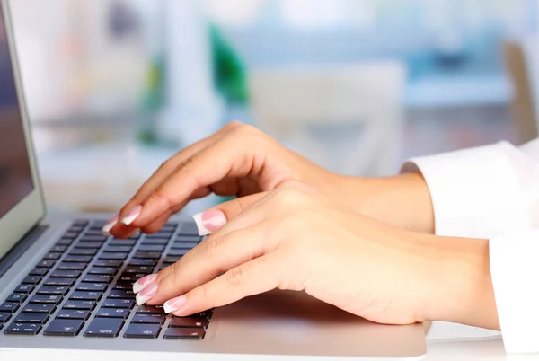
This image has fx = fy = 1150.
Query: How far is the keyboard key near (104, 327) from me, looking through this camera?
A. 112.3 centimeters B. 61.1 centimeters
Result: B. 61.1 centimeters
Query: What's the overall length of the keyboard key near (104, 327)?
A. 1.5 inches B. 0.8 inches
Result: B. 0.8 inches
